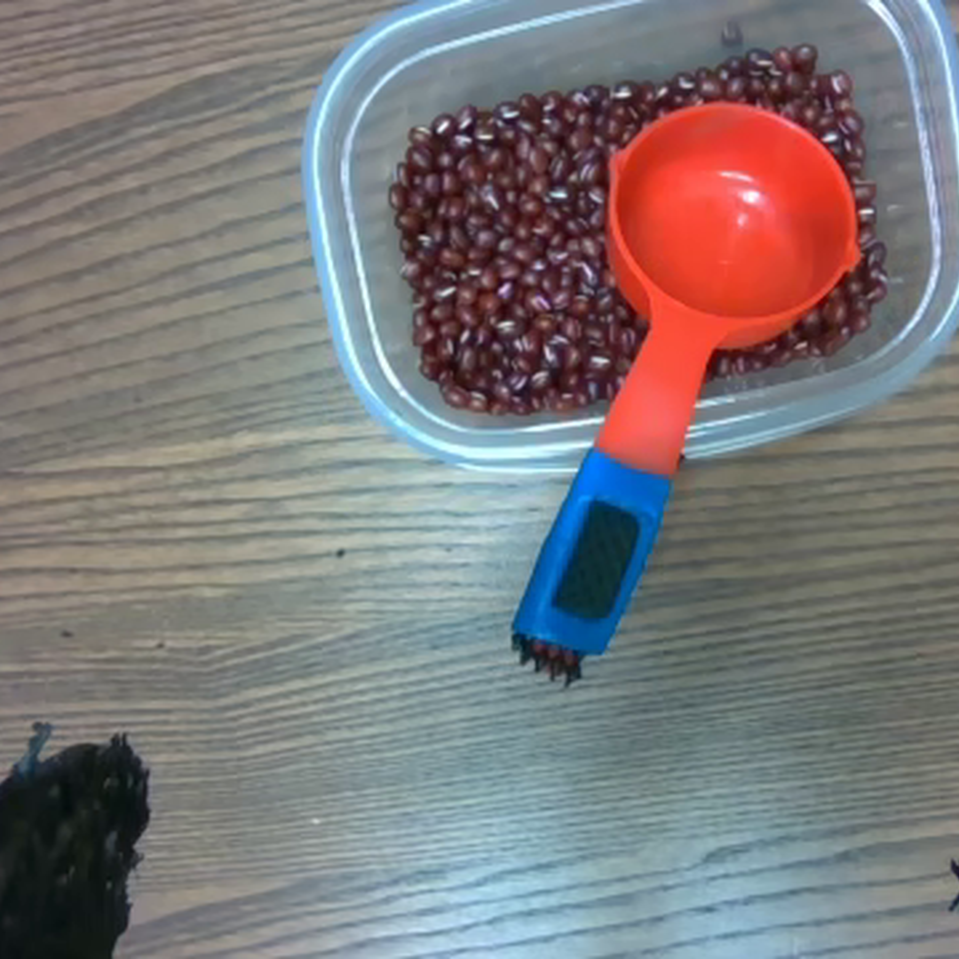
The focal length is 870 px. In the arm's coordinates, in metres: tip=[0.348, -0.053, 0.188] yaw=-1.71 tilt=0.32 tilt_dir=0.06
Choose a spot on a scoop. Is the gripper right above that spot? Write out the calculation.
Scoop: pixel (728, 198)
Where the gripper would land: (603, 571)
Error right in the image ~ 0.032 m
Error up in the image ~ 0.094 m
Image right, in the arm's axes = (cos(yaw), sin(yaw)) = (cos(-1.71), sin(-1.71)) = (-0.139, -0.990)
Image up, in the arm's axes = (-sin(yaw), cos(yaw)) = (0.990, -0.139)
Move = error right * image right + error up * image up = 0.032 * (-0.139, -0.990) + 0.094 * (0.990, -0.139) = (0.089, -0.045) m
Goal = tip + move = (0.348, -0.053) + (0.089, -0.045) = (0.437, -0.098) m
Length of the move = sqrt(0.089**2 + (-0.045)**2) = 0.100 m
Lined up (within 0.02 m)? 0.100 >= 0.02, so no
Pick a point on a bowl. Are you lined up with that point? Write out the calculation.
Bowl: pixel (462, 51)
Where the gripper would land: (603, 571)
Error right in the image ~ -0.038 m
Error up in the image ~ 0.126 m
Image right, in the arm's axes = (cos(yaw), sin(yaw)) = (cos(-1.71), sin(-1.71)) = (-0.139, -0.990)
Image up, in the arm's axes = (-sin(yaw), cos(yaw)) = (0.990, -0.139)
Move = error right * image right + error up * image up = -0.038 * (-0.139, -0.990) + 0.126 * (0.990, -0.139) = (0.130, 0.020) m
Goal = tip + move = (0.348, -0.053) + (0.130, 0.020) = (0.478, -0.033) m
Length of the move = sqrt(0.130**2 + 0.020**2) = 0.132 m
Lined up (within 0.02 m)? 0.132 >= 0.02, so no
